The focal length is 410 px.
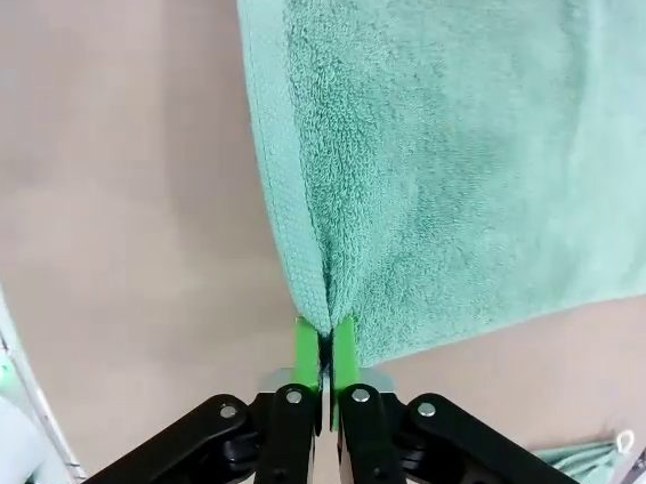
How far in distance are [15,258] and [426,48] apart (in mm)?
226

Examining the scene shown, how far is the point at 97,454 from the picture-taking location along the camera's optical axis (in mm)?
236

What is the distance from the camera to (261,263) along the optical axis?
0.195 m

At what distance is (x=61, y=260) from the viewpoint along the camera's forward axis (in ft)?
0.597

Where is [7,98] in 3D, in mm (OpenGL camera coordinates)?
(-150, 69, -148)

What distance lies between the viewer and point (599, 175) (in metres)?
0.186

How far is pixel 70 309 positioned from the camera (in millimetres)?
193

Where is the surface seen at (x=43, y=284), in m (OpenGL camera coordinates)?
(-0.149, -0.023, -0.185)

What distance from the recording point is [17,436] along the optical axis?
340mm

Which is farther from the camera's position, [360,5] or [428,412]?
[360,5]

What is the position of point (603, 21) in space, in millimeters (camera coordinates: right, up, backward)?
(143, 111, -153)

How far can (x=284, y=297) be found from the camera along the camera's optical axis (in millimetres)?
204

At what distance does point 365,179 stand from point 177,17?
106 mm

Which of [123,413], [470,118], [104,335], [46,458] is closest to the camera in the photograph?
[470,118]

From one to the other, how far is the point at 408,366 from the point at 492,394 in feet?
0.246

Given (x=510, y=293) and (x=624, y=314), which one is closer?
(x=510, y=293)

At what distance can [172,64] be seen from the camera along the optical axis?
0.156 m

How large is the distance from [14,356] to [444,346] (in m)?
0.423

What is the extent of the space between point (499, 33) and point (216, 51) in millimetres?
123

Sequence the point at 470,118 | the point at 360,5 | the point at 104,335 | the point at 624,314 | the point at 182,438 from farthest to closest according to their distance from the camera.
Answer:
the point at 624,314 > the point at 104,335 > the point at 470,118 > the point at 360,5 > the point at 182,438

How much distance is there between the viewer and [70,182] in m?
0.168

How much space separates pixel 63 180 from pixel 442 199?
0.579ft

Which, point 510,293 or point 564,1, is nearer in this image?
point 564,1
